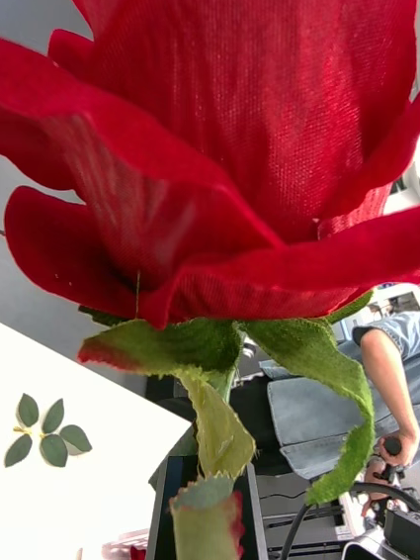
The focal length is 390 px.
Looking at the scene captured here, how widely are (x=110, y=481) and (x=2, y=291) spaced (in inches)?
13.65

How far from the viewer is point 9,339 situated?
0.54 m

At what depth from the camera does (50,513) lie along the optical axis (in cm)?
51.2

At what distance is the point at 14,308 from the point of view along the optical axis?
57.6 cm

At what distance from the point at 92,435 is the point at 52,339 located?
16.8cm

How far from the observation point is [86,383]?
654 mm

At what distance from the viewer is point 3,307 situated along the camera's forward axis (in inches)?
21.94

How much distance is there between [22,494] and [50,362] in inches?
7.11

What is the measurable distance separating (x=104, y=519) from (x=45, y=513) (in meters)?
0.12

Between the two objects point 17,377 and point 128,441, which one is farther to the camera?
point 128,441

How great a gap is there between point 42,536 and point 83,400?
194 millimetres

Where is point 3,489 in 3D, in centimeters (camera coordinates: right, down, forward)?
(-24.9, 25.2, 46.5)

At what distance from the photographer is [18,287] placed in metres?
0.60

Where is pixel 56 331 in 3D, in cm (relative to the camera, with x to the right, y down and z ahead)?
(-25.3, 8.6, 64.1)

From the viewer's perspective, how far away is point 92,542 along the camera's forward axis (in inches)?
21.50

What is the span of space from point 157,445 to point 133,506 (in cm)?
13.2

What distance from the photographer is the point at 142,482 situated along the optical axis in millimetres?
700

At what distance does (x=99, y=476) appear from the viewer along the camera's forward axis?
2.006 ft

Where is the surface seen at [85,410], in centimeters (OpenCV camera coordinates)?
(-20.3, 21.2, 63.2)
